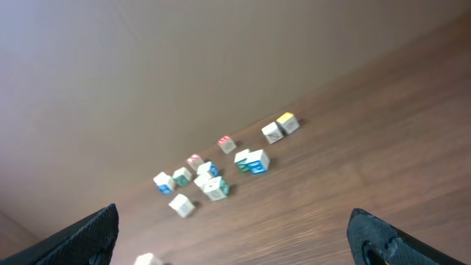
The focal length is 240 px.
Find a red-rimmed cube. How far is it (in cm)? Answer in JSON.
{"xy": [226, 143], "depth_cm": 57.1}
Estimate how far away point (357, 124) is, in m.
0.403
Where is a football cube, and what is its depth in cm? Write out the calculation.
Position in the image: (216, 187)
Opposite edges: (208, 180), (224, 196)
Size in the image = √((224 − 208)² + (196 − 180)²) = 23 px
Actual size ≈ 4.3 cm
Distance from the camera = focal length × actual size ÷ size in the image = 240 × 4.3 ÷ 23 = 44.9 cm
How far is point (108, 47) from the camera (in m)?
0.564
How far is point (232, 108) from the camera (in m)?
0.626
